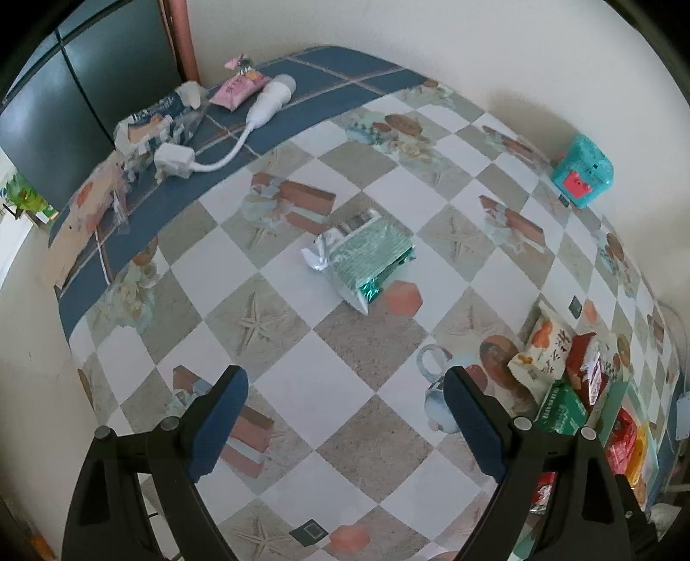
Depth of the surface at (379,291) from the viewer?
21.0 centimetres
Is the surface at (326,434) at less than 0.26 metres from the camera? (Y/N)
Y
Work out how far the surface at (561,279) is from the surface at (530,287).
6.0 centimetres
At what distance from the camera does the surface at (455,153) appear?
27.5 centimetres
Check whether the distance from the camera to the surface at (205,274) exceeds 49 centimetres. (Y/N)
N
